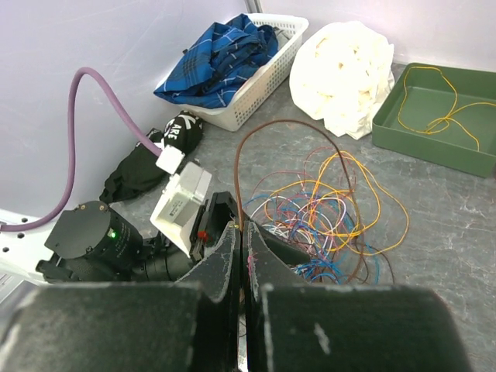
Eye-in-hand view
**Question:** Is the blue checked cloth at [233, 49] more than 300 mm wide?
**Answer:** nope

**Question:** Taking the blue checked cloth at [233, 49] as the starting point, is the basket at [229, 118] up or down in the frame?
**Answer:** down

